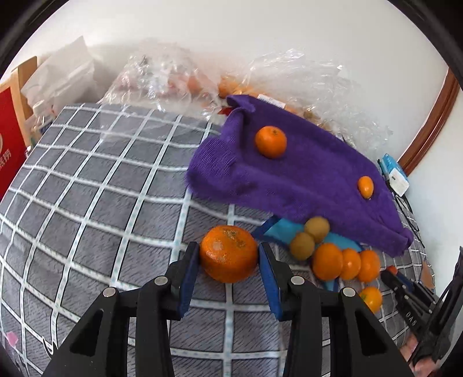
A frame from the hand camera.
Out of the checked bedspread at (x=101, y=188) and the mandarin, closest to the camera is the mandarin.
Width-wise, the mandarin comes in at 3.7 cm.
